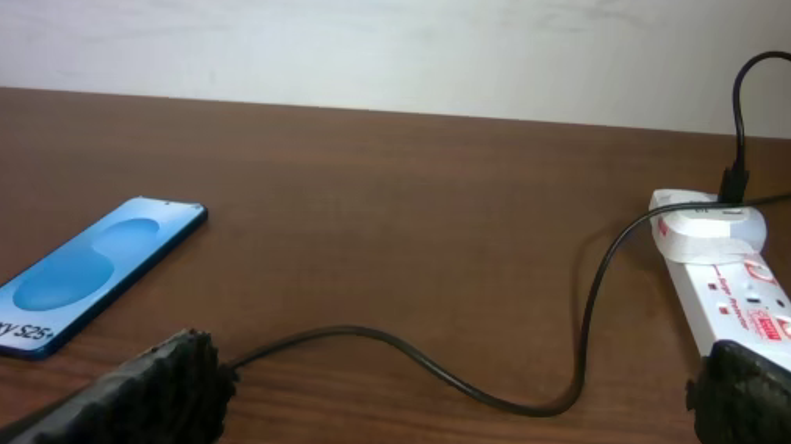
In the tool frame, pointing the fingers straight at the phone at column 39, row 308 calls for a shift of 26.7 centimeters left and 13.5 centimeters down.
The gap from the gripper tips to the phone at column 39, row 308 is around 34.7 centimeters.
